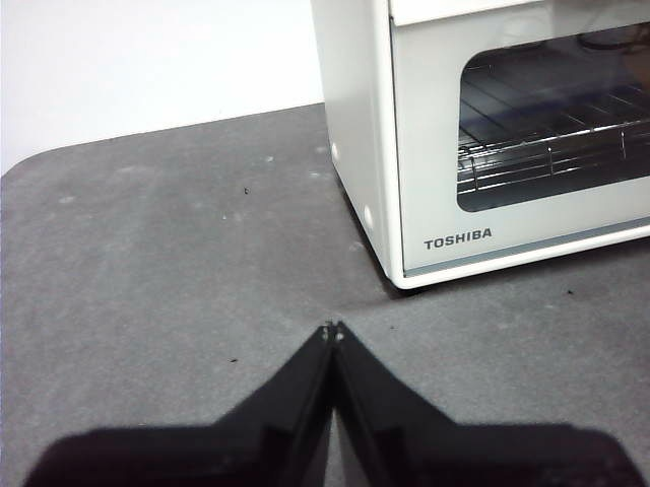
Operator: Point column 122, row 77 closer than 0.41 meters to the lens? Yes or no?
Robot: no
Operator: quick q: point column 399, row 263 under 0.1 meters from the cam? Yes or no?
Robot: no
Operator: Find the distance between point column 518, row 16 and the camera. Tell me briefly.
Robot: I'd estimate 0.208 meters.
